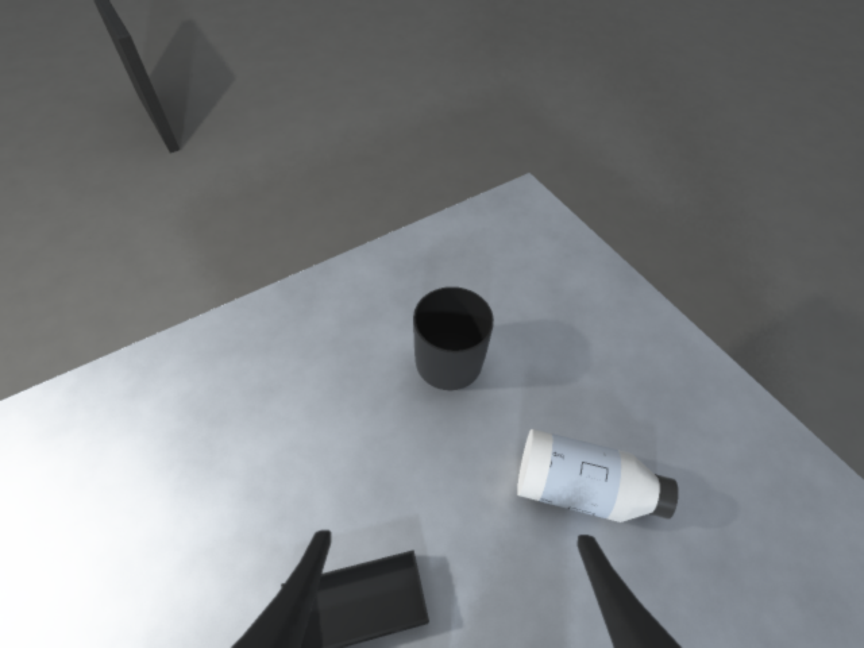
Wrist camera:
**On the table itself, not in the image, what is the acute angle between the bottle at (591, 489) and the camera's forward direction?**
78 degrees.

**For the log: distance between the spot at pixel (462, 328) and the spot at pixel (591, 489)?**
18cm.

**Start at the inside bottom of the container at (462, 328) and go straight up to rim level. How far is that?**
6cm.

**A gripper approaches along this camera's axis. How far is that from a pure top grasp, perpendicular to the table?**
34 degrees.

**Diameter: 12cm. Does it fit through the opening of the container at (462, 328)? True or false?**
False.

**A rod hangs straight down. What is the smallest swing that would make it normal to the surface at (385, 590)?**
0 degrees.

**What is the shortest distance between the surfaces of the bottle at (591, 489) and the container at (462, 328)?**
7cm.

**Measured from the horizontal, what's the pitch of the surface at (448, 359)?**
90 degrees.

